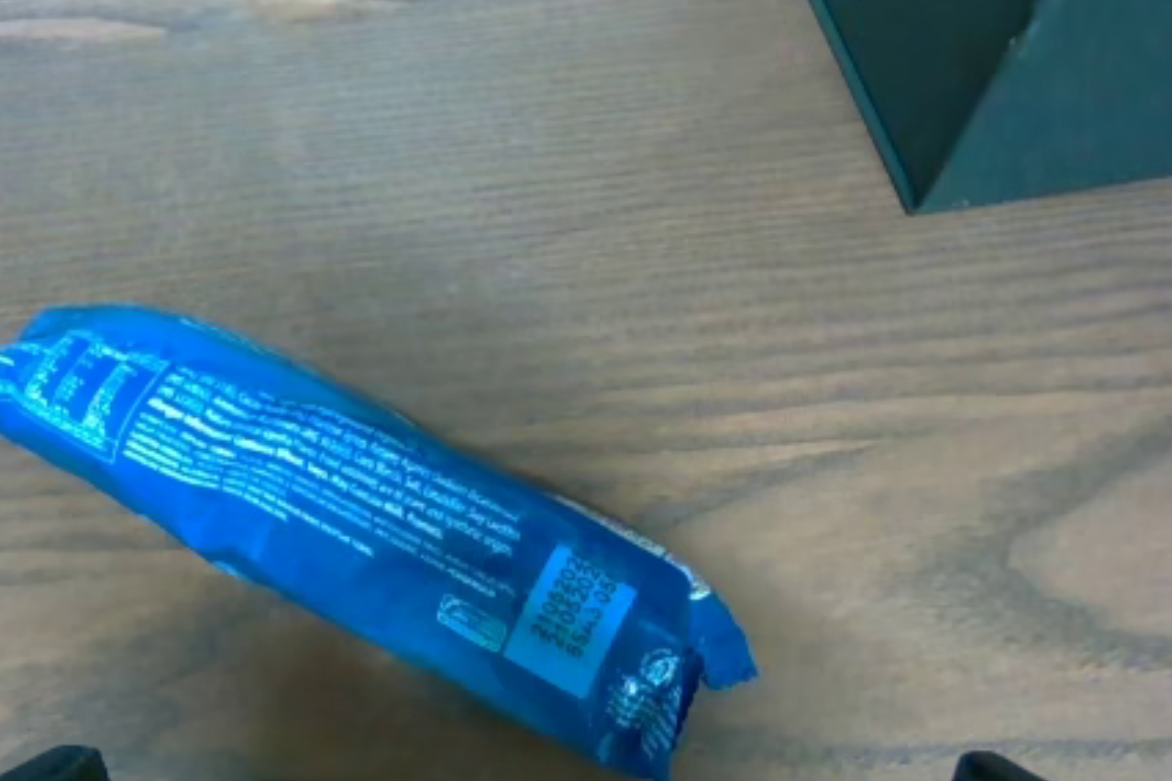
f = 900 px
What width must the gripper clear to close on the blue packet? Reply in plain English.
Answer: 4.3 cm wide.
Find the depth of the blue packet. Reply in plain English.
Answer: It's roughly 16.5 cm from the lens.
